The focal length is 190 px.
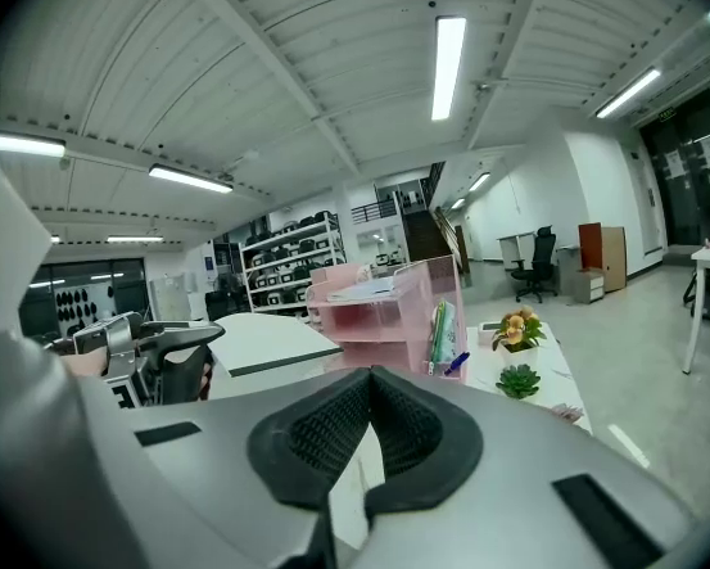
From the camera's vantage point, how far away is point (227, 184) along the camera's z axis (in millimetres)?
2306

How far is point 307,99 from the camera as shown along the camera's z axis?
1338 millimetres

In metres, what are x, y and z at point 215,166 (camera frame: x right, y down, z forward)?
(-2.048, -1.635, 2.197)

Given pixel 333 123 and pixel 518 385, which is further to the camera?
pixel 333 123

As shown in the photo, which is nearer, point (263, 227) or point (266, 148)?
point (266, 148)

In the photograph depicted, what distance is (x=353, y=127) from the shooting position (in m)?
2.098

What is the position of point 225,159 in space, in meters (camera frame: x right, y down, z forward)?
(-1.844, -1.678, 2.146)

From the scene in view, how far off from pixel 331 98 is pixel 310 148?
0.939 metres

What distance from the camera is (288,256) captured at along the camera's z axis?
351.2cm

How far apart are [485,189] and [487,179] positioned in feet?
1.001

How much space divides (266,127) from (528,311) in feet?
9.124

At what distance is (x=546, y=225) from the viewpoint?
232.2cm

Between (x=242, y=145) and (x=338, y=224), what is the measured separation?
1.925 metres

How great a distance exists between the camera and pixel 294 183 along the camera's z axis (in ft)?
11.057

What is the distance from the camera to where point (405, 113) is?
188.2cm

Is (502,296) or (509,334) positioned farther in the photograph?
(502,296)

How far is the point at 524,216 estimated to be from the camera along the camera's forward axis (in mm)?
2919

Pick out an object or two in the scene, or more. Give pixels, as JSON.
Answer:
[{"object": "organizer", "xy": [388, 311]}]
